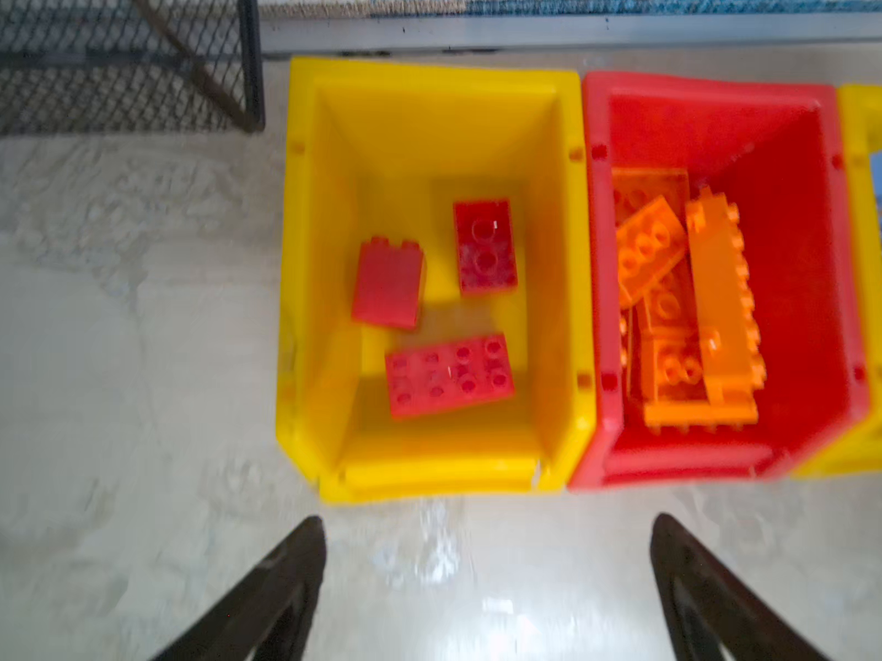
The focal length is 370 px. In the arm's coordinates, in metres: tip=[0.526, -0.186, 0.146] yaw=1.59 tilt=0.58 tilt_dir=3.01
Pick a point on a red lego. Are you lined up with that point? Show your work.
Red lego: at (443, 377)
Where the gripper would land: (466, 454)
Gap right in the image ≈ -0.011 m
Gap up in the image ≈ 0.033 m
Image right, in the arm's axes = (cos(yaw), sin(yaw)) = (cos(1.59), sin(1.59)) = (-0.019, 1.000)
Image up, in the arm's axes = (-sin(yaw), cos(yaw)) = (-1.000, -0.019)
Move = gap right · image right + gap up · image up = -0.011 · (-0.019, 1.000) + 0.033 · (-1.000, -0.019) = (-0.033, -0.012) m
Target = tip + move = (0.526, -0.186) + (-0.033, -0.012) = (0.493, -0.198) m
Distance to move = √((-0.033)² + (-0.012)²) = 0.035 m
Lined up (within 0.02 m)? 0.035 ≥ 0.02, so no
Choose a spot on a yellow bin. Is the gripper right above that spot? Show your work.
Yellow bin: at (406, 141)
Where the gripper would land: (466, 454)
Gap right in the image ≈ -0.031 m
Gap up in the image ≈ 0.145 m
Image right, in the arm's axes = (cos(yaw), sin(yaw)) = (cos(1.59), sin(1.59)) = (-0.019, 1.000)
Image up, in the arm's axes = (-sin(yaw), cos(yaw)) = (-1.000, -0.019)
Move = gap right · image right + gap up · image up = -0.031 · (-0.019, 1.000) + 0.145 · (-1.000, -0.019) = (-0.144, -0.034) m
Target = tip + move = (0.526, -0.186) + (-0.144, -0.034) = (0.382, -0.220) m
Distance to move = √((-0.144)² + (-0.034)²) = 0.148 m
Lined up (within 0.02 m)? 0.148 ≥ 0.02, so no
